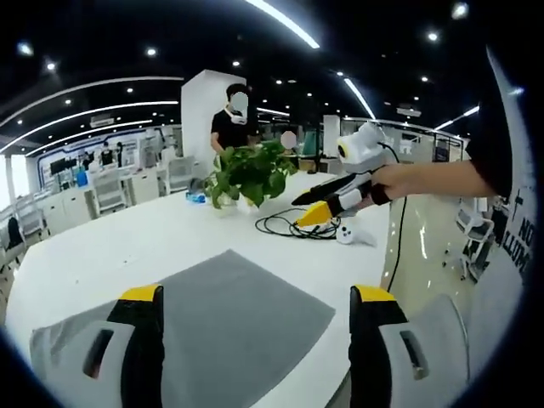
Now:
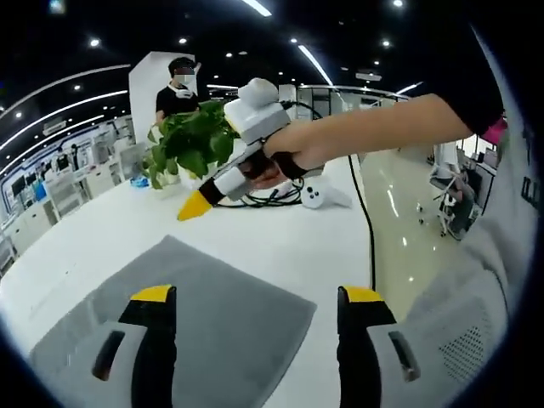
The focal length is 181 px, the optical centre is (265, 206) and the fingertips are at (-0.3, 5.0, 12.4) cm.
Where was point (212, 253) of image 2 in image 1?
[267, 268]
